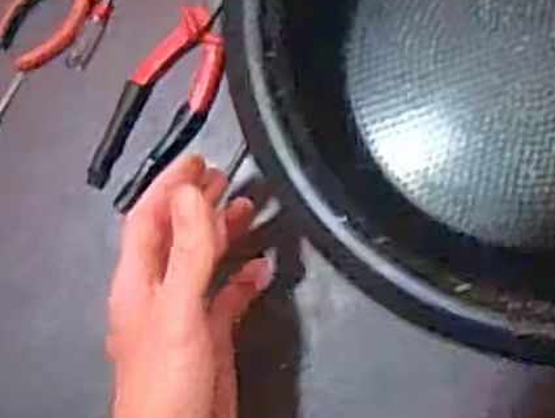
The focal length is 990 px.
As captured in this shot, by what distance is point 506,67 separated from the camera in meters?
0.574

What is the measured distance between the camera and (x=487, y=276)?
0.568 meters

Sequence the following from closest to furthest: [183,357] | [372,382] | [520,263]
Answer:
[183,357] → [520,263] → [372,382]

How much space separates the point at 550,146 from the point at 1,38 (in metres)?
0.372

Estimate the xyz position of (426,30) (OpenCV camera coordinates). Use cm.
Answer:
(8.6, -10.4, 57.6)

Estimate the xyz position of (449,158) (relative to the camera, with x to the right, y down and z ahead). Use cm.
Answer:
(9.8, -2.9, 57.1)

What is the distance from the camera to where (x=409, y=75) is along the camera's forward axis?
576 mm

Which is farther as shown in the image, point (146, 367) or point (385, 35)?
point (385, 35)

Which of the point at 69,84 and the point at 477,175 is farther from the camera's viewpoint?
the point at 69,84

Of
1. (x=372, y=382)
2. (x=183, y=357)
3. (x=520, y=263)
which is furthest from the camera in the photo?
(x=372, y=382)

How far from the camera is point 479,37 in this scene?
576 mm

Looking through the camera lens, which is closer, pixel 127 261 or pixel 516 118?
pixel 127 261

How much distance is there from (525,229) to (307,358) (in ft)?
0.582

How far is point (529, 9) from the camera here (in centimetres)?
57.3

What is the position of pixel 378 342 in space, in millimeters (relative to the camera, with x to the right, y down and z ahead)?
(66, 87, 657)

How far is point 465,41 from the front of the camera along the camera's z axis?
57.6cm

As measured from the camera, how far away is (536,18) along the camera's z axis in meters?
0.572

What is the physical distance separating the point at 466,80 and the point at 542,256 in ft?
0.356

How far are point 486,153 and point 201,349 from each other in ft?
0.715

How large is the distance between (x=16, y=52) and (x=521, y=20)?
1.132 feet

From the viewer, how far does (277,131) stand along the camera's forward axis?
0.440 meters

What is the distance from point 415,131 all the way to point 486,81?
0.164ft

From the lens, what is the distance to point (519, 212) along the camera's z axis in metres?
0.567
